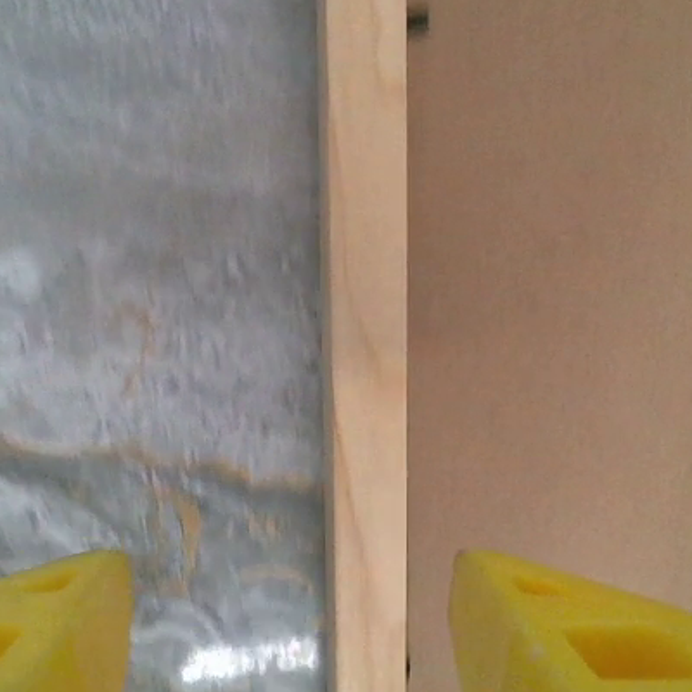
- what's the side-to-side gap from the fingers to the brown board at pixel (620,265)
(Unit: meters) Roughly is fine. Answer in a sentence.
- The left/right gap between the gripper fingers and the brown board measures 0.07 meters to the right.
- Find the gripper displacement, left-right and up-down in the camera view, that aligns it with the pale wood rail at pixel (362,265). (Unit: meters) Roughly is fine. Answer in a sentence.
- The alignment correction needed for the pale wood rail in the gripper's own frame is 0.01 meters to the right and 0.03 meters up.
- My hand camera: how far up or down to the brown board from my aim? (Unit: meters) Roughly is fine. Answer in a sentence.
- For the arm to point straight at the brown board, its up/down shift in the gripper's own frame is 0.02 meters up.
- The brown board — how far ahead of the fingertips along the approach axis? (Unit: meters) Roughly is fine. Answer in a sentence.
- Ignoring sideways offset, the brown board is ahead of the fingertips along the gripper's axis by 0.07 meters.
- What forward distance along the gripper's pointing direction separates the fingertips from the pale wood rail? (Unit: meters) Roughly is fine. Answer in a sentence.
- Looking down the gripper's axis, the fingertips are behind the pale wood rail by 0.05 meters.
